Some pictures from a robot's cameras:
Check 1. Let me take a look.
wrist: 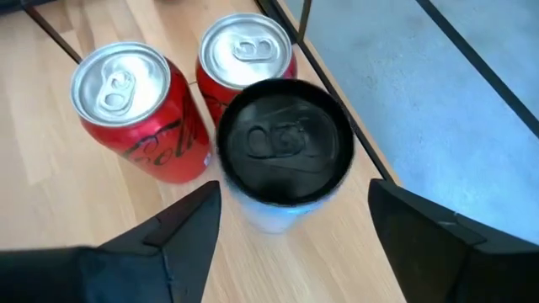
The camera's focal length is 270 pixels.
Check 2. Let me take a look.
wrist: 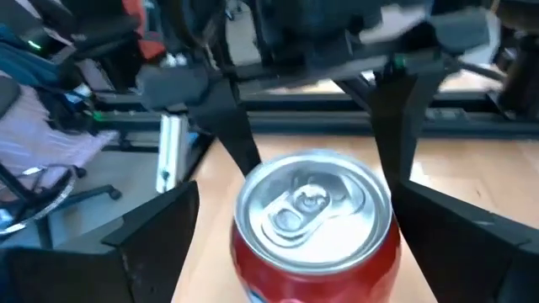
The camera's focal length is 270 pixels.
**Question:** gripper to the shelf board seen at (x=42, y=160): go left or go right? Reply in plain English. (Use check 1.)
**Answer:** I'm going with left.

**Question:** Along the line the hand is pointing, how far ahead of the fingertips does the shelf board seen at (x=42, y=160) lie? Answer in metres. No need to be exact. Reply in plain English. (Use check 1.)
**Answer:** Around 0.18 metres to go.

